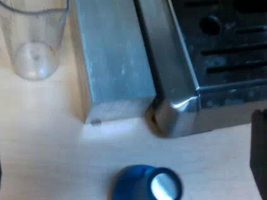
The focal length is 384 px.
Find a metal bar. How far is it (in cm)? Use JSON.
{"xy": [108, 35], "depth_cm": 30.7}
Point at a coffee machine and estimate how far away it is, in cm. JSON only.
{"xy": [238, 41], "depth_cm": 31.8}
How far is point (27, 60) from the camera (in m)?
0.297
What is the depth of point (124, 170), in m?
0.313
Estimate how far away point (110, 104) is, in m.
0.289
